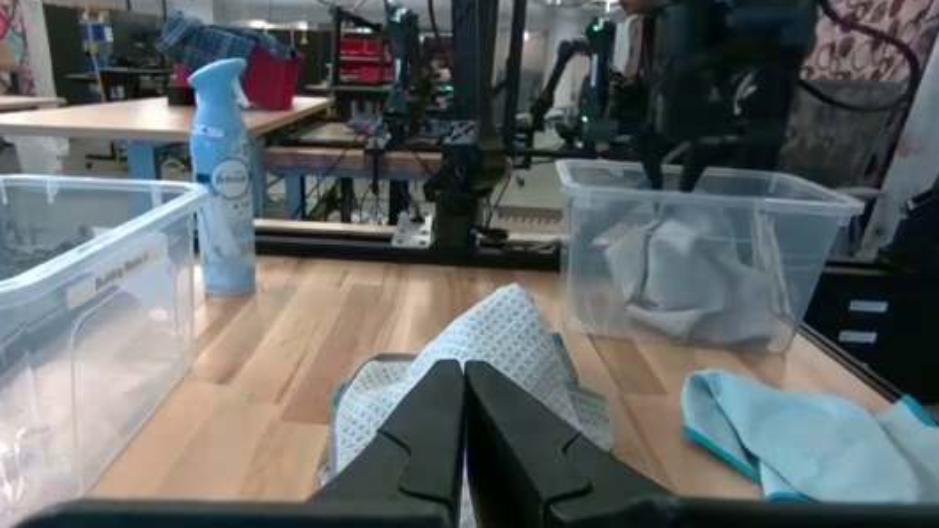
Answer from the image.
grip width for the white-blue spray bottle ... 0.055 m
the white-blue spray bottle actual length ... 0.240 m
